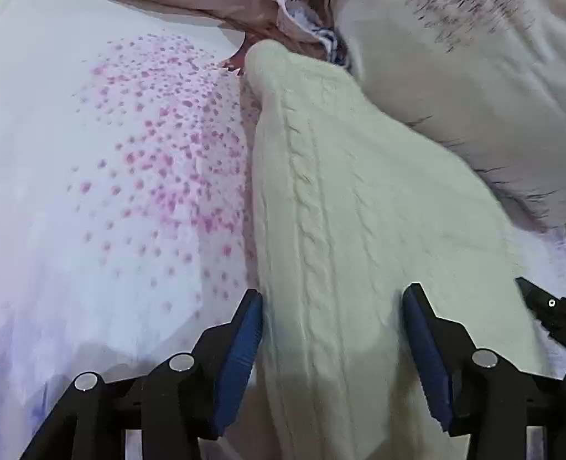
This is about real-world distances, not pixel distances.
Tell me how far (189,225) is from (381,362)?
0.312 ft

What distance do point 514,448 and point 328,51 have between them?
258 mm

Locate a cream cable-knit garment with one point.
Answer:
(358, 249)

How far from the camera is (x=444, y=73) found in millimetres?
222

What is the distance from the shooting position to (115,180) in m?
0.135

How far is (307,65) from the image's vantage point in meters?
0.198

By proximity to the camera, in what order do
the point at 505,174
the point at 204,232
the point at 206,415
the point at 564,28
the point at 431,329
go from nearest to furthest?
the point at 206,415
the point at 431,329
the point at 204,232
the point at 564,28
the point at 505,174

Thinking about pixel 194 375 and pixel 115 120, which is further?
pixel 115 120

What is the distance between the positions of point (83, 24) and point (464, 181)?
0.293 meters

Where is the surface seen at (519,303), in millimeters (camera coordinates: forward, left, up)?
(195, -164, -55)

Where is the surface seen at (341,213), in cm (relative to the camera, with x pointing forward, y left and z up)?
(12.6, -2.2, 0.6)

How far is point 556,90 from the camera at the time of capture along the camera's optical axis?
21.1 cm

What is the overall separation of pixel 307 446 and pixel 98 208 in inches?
4.61

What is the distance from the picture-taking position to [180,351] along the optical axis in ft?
0.398

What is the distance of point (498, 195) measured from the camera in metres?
0.393

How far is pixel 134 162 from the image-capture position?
0.142 meters

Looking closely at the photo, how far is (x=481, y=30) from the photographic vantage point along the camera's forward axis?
0.622 ft

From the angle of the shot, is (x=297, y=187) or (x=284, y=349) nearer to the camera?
(x=284, y=349)

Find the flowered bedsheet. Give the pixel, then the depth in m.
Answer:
(60, 181), 0.121 m
